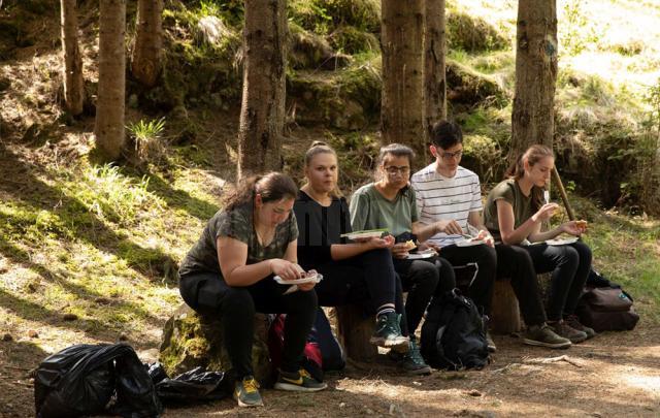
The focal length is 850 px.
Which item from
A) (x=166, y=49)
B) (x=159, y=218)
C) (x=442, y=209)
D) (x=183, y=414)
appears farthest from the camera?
(x=166, y=49)

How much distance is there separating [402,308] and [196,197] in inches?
167

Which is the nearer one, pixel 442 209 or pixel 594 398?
pixel 594 398

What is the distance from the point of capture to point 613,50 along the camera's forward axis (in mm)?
13602

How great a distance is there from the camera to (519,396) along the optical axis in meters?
4.98

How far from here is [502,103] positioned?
11.7 m

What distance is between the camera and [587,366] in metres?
5.74

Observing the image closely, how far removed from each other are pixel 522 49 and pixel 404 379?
11.5 feet

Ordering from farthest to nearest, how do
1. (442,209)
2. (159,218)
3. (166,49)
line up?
1. (166,49)
2. (159,218)
3. (442,209)

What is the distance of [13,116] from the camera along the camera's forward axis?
9.59 m

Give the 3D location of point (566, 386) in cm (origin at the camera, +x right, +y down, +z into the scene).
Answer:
(145, 109, 521)

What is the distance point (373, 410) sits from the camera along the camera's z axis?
469 cm

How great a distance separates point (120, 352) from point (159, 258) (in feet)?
11.7

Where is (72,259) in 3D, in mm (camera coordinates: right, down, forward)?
(-2360, 464, 7777)

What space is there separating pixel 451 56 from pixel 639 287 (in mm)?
5193

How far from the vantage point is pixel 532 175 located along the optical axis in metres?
6.58

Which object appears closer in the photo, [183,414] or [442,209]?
[183,414]

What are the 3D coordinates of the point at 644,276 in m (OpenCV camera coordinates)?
(3.22, 0.69, 8.69)

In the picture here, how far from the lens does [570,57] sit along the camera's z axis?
13.2 meters

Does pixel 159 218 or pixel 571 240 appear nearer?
pixel 571 240

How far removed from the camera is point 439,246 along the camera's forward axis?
622 centimetres

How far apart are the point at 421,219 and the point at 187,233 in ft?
10.0

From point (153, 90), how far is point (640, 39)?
8056 mm
